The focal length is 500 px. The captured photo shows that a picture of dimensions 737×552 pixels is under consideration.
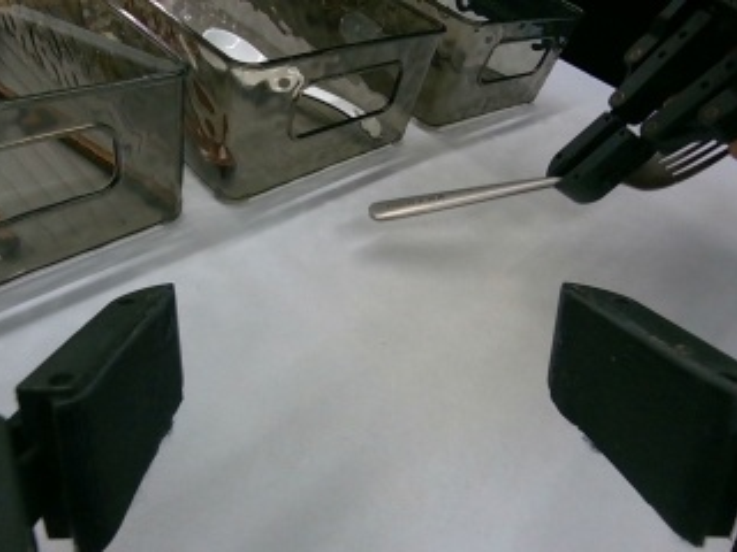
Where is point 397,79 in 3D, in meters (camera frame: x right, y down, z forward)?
(0.016, -0.115, 0.293)

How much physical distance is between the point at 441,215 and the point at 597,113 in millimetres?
269

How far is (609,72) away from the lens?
60.0 cm

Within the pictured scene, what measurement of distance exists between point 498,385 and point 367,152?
0.173 m

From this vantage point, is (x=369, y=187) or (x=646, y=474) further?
(x=369, y=187)

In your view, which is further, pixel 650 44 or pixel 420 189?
pixel 420 189

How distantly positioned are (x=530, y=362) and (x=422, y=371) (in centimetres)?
5.6

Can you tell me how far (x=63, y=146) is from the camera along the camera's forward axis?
249 mm

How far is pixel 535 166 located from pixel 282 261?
224mm

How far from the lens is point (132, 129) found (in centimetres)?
18.5

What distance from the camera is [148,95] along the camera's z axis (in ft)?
0.593

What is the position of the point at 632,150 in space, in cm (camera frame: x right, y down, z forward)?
(12.2, -5.9, 24.3)

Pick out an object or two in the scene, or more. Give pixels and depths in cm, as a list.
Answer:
- fork (461, 201): 26.8 cm

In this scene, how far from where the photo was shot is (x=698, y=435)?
2.70 inches

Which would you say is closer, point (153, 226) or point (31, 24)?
point (153, 226)

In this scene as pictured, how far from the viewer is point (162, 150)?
0.203m

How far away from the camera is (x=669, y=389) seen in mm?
73

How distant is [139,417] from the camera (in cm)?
7.4
